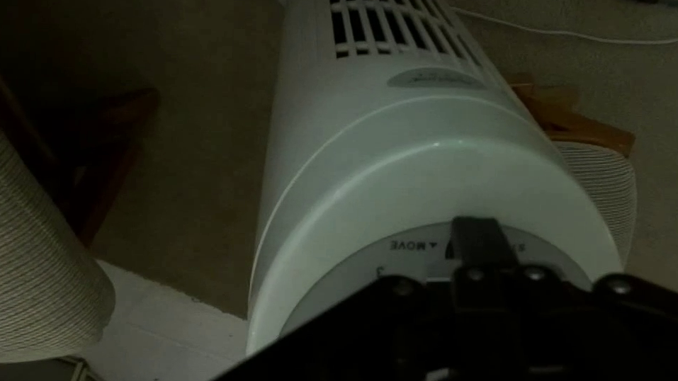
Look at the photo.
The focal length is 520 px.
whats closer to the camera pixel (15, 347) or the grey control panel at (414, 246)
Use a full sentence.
Between pixel (15, 347) and the grey control panel at (414, 246), the lens is nearest to the grey control panel at (414, 246).
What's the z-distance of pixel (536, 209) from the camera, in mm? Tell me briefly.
Pixel (536, 209) appears at a camera distance of 167 mm.
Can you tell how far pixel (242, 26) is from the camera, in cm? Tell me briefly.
Pixel (242, 26) has a depth from the camera of 87.9 cm.
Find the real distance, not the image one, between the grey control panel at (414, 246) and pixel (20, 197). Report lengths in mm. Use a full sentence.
The actual distance between the grey control panel at (414, 246) and pixel (20, 197) is close to 454 mm.
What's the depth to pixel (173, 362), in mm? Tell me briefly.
Along the camera's viewing axis, pixel (173, 362) is 1271 mm out.
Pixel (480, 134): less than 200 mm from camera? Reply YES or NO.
YES
